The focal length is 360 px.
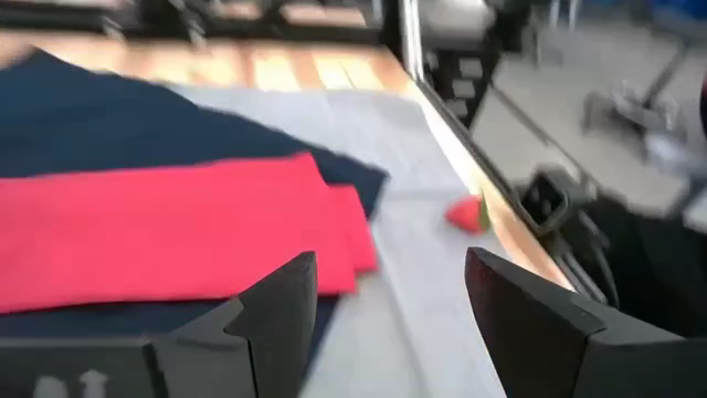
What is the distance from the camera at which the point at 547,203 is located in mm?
314

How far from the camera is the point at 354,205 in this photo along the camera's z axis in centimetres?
31.0

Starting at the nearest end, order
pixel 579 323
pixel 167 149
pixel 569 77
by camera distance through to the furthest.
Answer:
pixel 579 323, pixel 167 149, pixel 569 77

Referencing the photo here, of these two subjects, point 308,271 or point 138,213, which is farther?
point 138,213

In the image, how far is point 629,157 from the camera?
6.945 feet

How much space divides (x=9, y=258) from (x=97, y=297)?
0.226 feet

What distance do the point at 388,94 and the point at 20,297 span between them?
447 millimetres

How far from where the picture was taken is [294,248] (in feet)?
0.904

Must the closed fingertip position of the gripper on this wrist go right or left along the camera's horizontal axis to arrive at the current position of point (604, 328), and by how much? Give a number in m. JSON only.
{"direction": "right", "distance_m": 0.031}

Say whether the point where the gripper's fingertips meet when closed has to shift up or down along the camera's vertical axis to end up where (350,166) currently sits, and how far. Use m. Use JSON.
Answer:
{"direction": "up", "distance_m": 0.057}

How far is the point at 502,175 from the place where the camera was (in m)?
0.406

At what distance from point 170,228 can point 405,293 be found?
0.187 meters

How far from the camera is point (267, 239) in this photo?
0.915 feet

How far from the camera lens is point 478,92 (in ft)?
2.451

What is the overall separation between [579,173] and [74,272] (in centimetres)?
222.5

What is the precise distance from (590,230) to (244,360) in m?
0.314

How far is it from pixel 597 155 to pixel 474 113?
1.747 m

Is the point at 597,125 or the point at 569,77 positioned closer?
the point at 597,125

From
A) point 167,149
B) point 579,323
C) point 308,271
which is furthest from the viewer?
point 167,149

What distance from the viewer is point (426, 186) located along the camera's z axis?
0.375 m

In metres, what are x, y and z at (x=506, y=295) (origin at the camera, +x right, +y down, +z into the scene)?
(0.034, 0.021, 0.082)

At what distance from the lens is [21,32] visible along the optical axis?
486 mm

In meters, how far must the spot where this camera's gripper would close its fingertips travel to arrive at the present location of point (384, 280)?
0.174

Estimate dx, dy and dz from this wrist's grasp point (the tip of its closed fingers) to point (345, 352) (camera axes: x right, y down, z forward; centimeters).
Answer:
(-1.8, 7.8, 12.2)

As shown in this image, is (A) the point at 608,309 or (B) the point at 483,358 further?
(B) the point at 483,358

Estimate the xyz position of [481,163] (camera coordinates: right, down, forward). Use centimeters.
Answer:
(14.6, -4.7, 42.1)

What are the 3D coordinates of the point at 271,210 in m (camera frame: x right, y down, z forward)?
(-0.072, 0.007, 0.299)
